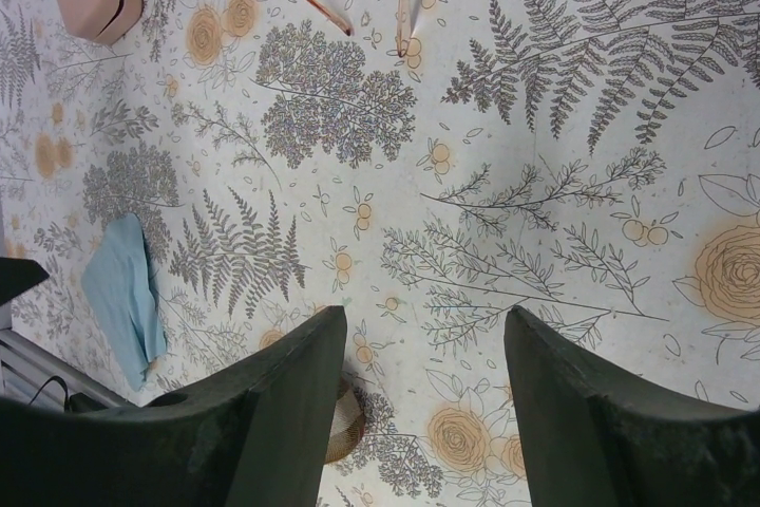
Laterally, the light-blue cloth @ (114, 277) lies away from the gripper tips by 11.6 in left.
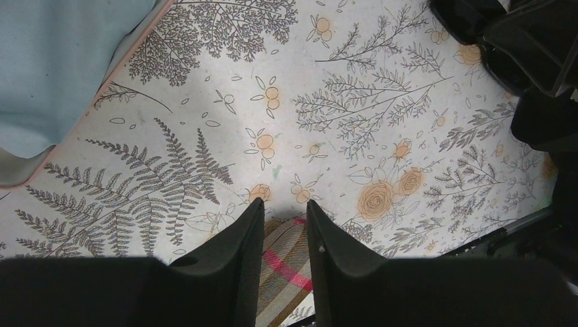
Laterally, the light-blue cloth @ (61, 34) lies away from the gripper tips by 4.6 in left.
